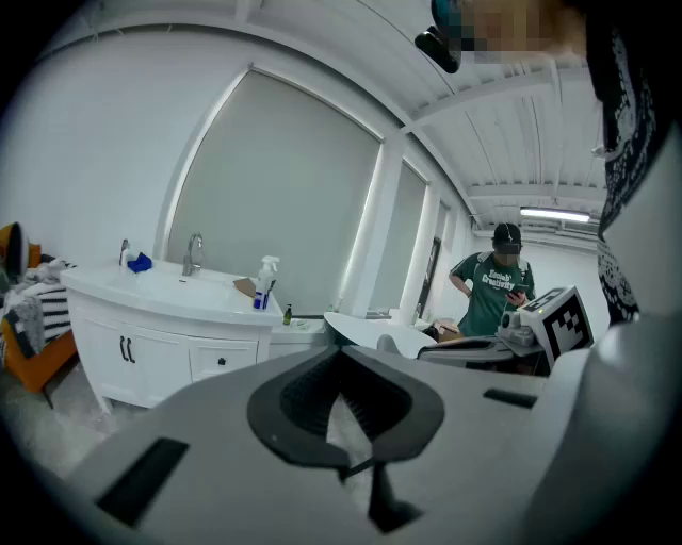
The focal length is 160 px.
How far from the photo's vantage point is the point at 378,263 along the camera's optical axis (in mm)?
1608

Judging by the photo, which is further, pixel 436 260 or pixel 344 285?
pixel 436 260

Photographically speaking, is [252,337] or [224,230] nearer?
[252,337]

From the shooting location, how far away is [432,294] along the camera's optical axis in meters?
2.63

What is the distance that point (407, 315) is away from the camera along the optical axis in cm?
213.3

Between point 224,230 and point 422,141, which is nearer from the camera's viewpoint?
point 224,230

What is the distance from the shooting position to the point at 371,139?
4.972 feet

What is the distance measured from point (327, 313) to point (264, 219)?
2.846ft

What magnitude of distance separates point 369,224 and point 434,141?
155.0cm

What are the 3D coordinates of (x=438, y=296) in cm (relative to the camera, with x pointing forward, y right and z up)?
(255.7, 176.0, -48.0)

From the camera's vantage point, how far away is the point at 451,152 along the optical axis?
1690 mm

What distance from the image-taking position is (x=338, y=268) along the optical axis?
63.01 inches

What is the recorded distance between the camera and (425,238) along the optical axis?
6.940 feet

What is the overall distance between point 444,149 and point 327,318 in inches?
103.06

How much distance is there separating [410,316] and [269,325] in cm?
203.3

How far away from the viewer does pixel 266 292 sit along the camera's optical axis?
65.9cm

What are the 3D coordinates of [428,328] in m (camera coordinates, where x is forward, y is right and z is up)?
(2.336, 1.467, -0.966)
